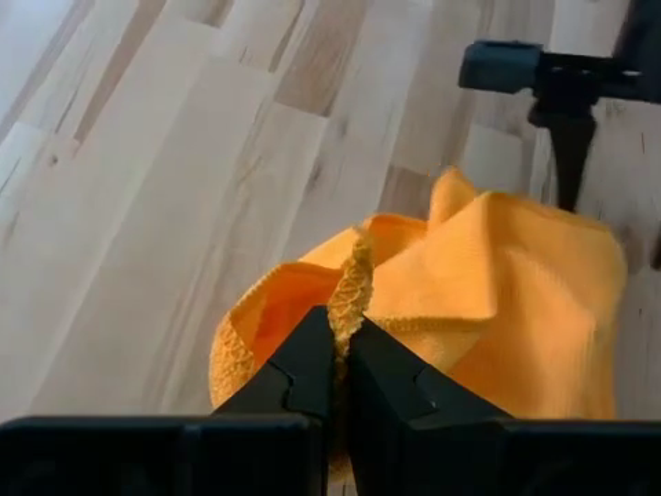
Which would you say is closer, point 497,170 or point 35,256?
point 35,256

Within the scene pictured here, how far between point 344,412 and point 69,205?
22.0 centimetres

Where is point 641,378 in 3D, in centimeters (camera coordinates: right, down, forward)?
(16.8, 7.1, 25.1)

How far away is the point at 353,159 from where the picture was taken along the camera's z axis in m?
0.274

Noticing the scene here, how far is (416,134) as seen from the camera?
0.286m

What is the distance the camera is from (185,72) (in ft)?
0.915

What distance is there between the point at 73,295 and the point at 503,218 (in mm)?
216

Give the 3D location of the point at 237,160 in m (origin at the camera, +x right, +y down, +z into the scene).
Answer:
(-0.056, -0.052, 0.263)

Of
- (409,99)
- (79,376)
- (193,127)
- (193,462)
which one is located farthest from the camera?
(409,99)

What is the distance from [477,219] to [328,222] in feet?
0.284

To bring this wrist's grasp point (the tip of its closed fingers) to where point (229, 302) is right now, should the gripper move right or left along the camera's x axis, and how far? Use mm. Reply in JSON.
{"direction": "left", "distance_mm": 56}

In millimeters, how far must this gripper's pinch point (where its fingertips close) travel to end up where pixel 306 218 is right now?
152

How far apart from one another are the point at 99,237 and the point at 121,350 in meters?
0.064

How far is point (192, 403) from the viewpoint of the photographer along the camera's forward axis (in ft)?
0.704

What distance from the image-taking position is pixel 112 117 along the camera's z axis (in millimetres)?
261

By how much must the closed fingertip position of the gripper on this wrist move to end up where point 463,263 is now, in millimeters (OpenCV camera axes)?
(53, -13, 81)

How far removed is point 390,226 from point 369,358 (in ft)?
0.543

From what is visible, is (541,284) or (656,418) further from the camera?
(656,418)

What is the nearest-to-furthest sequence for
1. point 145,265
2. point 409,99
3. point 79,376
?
point 79,376 < point 145,265 < point 409,99

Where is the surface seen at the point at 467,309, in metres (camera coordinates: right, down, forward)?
(0.054, 0.024, 0.180)

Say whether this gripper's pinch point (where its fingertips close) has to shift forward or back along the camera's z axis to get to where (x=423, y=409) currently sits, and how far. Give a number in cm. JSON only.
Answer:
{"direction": "back", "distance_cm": 4.9}

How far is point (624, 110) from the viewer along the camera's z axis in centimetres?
31.5

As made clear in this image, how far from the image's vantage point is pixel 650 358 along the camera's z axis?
0.256 meters

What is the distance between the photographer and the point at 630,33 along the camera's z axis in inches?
8.56

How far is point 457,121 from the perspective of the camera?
294 mm

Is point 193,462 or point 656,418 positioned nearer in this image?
point 193,462

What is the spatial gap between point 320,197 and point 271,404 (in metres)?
0.208
